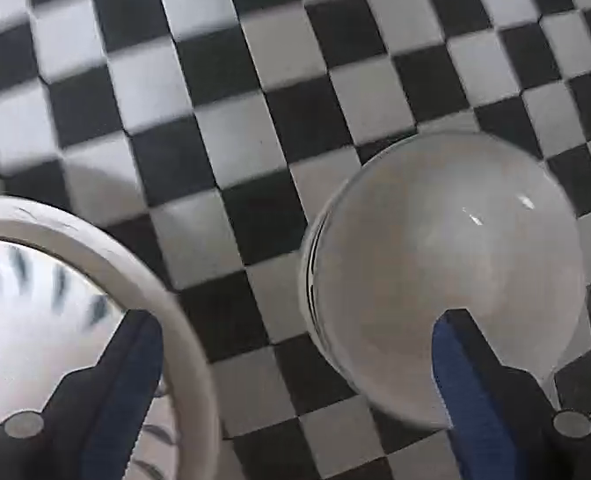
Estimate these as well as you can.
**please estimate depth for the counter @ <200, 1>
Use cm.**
25.5 centimeters

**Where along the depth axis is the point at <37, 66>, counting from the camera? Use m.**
0.244 meters

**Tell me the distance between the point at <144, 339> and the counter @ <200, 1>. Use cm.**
20.4 centimeters

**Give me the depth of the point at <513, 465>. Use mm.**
70 millimeters

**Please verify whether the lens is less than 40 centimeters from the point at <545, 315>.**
yes

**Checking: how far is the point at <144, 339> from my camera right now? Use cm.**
11.2 centimeters

